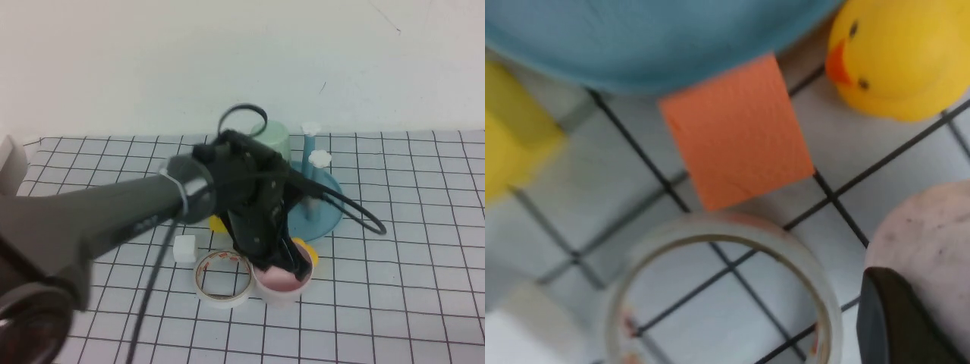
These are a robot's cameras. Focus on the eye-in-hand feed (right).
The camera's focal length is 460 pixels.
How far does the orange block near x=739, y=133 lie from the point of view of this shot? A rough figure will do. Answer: 14 cm
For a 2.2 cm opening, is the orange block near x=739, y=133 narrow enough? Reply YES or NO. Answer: NO
